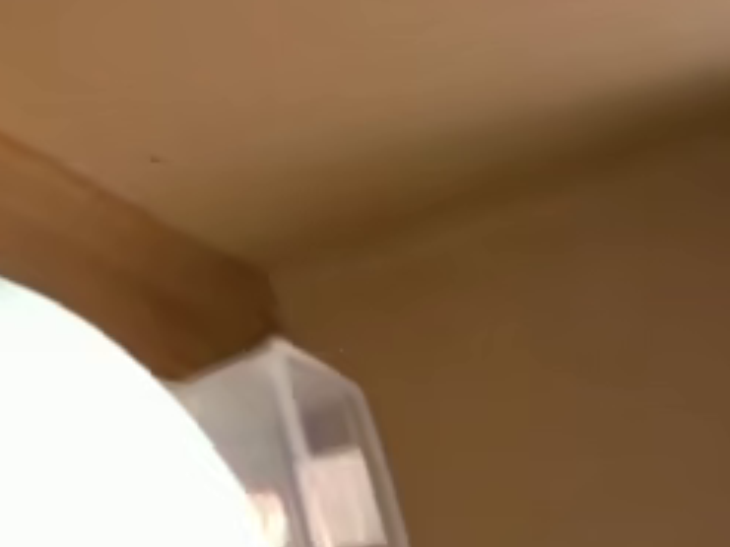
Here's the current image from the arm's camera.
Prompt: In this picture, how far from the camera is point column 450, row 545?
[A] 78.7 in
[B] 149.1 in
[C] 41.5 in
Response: C

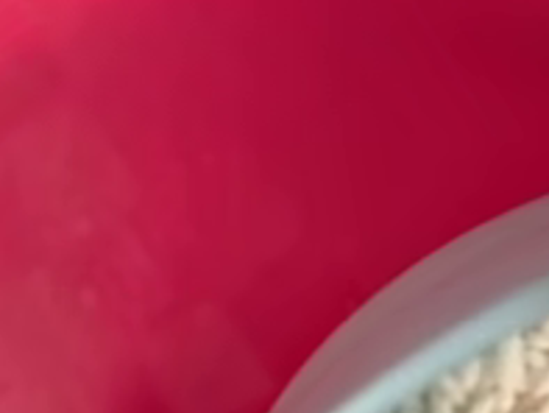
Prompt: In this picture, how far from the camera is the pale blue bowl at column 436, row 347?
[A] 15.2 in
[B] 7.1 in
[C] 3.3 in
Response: C

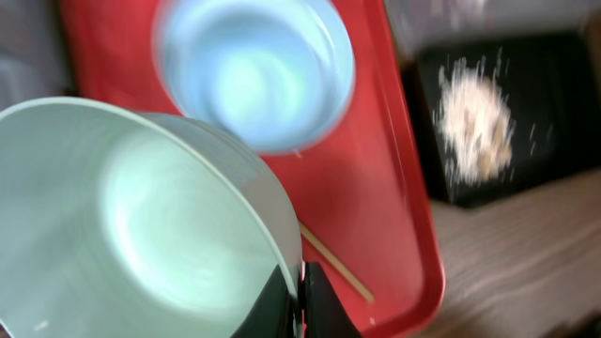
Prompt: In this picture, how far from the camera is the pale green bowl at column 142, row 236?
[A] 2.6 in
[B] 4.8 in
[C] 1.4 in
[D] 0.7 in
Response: B

